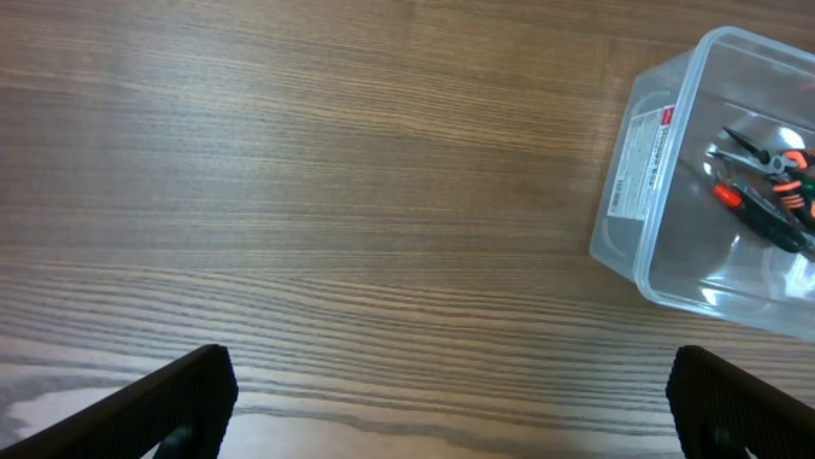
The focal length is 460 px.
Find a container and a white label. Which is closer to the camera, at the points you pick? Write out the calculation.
Container: pixel (748, 84), depth ≈ 38.0 cm
White label: pixel (648, 125), depth ≈ 33.0 cm
Comparison: 33.0 < 38.0
Closer: white label
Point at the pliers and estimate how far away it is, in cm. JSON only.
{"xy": [777, 166], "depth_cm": 39.7}
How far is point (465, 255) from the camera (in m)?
0.38
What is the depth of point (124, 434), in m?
0.07
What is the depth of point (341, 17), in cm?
34.6
